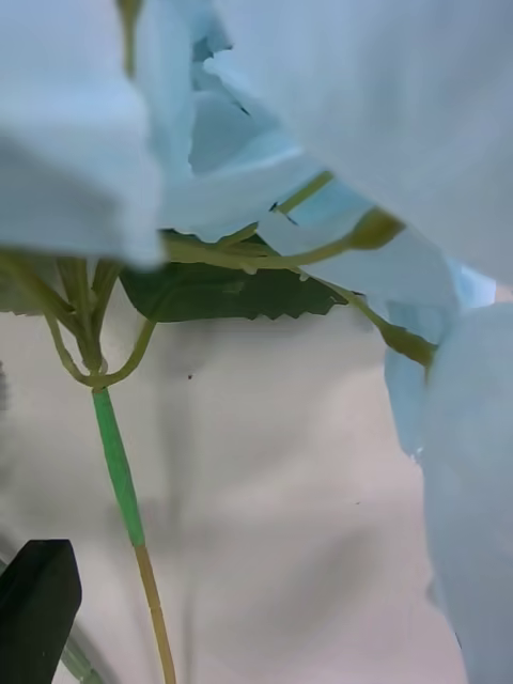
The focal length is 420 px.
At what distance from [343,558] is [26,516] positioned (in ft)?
0.31

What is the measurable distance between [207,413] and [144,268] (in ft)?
0.14

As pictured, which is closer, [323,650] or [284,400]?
[284,400]

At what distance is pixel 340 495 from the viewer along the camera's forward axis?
12.3 centimetres

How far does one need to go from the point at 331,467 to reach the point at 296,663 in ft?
0.24

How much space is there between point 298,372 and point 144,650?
10.5 centimetres

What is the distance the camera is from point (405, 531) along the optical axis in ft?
0.42

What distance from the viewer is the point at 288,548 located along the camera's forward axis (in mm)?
127

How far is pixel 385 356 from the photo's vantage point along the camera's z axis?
110 mm

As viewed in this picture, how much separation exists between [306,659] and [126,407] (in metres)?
0.10

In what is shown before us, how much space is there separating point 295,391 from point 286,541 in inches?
1.90

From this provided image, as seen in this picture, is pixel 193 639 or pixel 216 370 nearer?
pixel 216 370

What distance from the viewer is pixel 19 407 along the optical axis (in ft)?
0.37

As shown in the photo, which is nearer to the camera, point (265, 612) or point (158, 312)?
point (158, 312)

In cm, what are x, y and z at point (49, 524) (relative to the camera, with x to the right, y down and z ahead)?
(-5.9, 5.3, 12.1)

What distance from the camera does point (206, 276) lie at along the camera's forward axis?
0.10 meters

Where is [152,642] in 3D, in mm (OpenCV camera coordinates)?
(-32, 96, 133)

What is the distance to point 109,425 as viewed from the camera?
110mm

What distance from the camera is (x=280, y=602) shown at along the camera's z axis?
0.13 meters

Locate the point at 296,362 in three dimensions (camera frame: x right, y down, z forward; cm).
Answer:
(1.2, 0.5, 11.3)

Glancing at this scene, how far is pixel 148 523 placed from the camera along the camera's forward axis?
123 millimetres
